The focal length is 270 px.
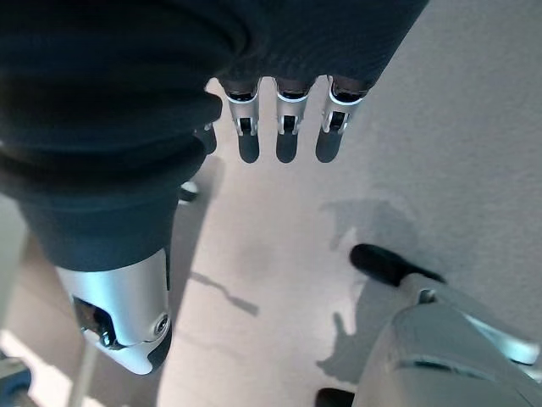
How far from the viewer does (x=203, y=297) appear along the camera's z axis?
30.04 inches

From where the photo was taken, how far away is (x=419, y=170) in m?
0.588

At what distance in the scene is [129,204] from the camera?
0.219 feet

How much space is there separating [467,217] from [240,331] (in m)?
0.590

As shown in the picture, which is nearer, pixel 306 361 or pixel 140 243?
pixel 140 243

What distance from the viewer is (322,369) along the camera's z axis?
2.085ft

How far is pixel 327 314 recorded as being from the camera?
2.095 ft

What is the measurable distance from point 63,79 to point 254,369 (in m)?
0.773

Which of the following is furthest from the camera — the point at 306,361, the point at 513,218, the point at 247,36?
the point at 306,361

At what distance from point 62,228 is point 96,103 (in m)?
0.033

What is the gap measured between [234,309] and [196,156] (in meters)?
0.705

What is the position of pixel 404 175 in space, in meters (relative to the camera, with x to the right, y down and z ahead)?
(0.323, -0.091, 0.599)

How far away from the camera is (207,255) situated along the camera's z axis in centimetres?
76.4

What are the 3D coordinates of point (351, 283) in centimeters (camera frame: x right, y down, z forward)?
(21.4, 15.7, 62.5)

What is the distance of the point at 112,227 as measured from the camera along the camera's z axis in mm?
69

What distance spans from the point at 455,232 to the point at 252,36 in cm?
64.5

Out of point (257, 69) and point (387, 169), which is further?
point (387, 169)

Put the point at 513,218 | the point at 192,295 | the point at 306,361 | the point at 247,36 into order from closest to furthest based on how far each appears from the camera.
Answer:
the point at 247,36 < the point at 513,218 < the point at 306,361 < the point at 192,295

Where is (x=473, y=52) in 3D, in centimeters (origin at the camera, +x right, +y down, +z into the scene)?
(45.4, -34.4, 56.5)

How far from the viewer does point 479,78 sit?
55.9cm

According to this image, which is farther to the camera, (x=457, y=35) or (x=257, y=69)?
(x=457, y=35)

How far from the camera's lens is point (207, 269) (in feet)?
2.501

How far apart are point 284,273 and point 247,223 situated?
164 millimetres
